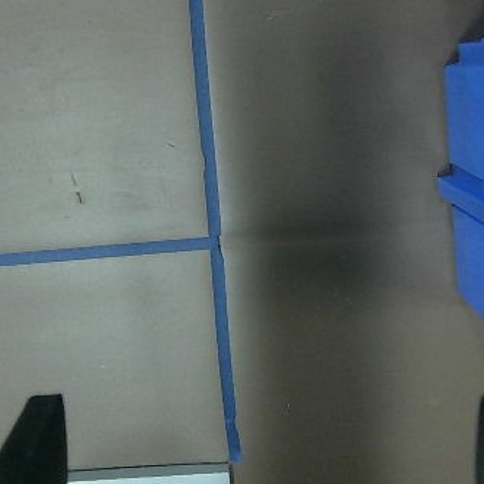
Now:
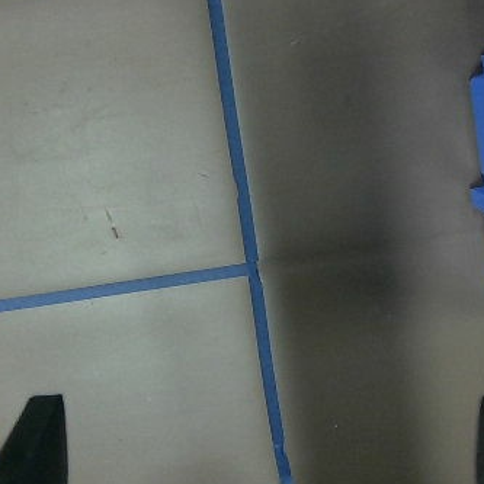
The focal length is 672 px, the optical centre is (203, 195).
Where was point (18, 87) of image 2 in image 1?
out of view
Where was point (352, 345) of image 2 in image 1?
[309, 326]
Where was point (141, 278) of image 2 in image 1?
[103, 245]
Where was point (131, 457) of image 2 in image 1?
[83, 422]
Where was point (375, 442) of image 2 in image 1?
[326, 424]
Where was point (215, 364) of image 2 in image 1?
[172, 335]
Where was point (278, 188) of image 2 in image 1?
[245, 163]
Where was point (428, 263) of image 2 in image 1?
[390, 249]
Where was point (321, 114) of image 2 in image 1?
[294, 91]
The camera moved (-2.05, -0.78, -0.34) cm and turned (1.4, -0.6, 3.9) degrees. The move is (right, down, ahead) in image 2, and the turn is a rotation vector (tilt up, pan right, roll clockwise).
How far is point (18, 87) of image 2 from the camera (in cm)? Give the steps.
In image 1: out of view, so can't triangulate
Estimated depth ≈ 49.7 cm
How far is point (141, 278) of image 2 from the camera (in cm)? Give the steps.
In image 1: (103, 245)
Lens distortion: small
Without the rotation = (103, 245) rotated by (-1.4, 0.6, -3.9) degrees = (114, 268)
Shift in x = 114 − 141 = -27 px
Pixels from centre = 114 − 203 = -89 px
Depth = (focal length × move right − pixels from centre × move ahead) ÷ shift = (672 × (-2.05) − (-89) × (-0.34)) ÷ (-27) = (-1377.6 − 30.26) ÷ (-27) = -1407.86 ÷ (-27) = 52.1 cm
